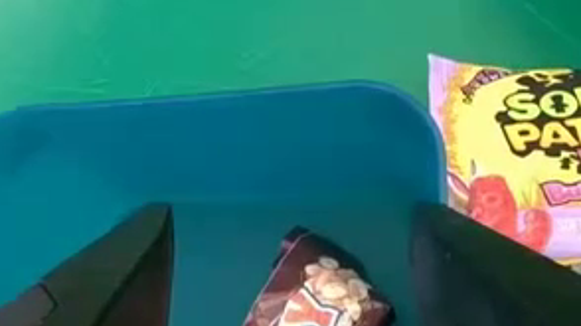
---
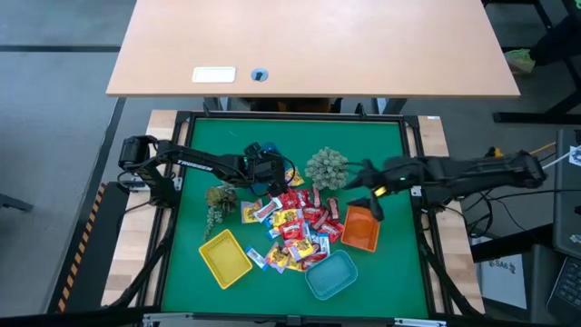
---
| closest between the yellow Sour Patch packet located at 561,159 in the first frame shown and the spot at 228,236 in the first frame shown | the yellow Sour Patch packet located at 561,159 in the first frame shown |
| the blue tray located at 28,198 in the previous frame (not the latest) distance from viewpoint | 19.1 cm |
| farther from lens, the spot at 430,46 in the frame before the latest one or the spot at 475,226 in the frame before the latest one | the spot at 430,46 in the frame before the latest one |
